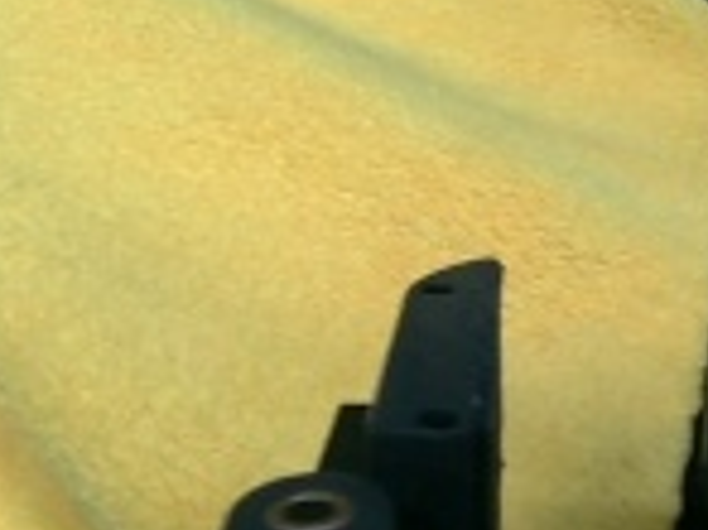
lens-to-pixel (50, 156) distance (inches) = 7.1
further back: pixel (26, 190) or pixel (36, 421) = pixel (26, 190)
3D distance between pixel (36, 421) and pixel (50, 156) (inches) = 2.1
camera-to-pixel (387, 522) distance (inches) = 2.7
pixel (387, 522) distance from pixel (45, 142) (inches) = 5.1
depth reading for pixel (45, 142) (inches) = 7.2
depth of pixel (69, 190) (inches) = 7.0
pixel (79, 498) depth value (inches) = 5.4
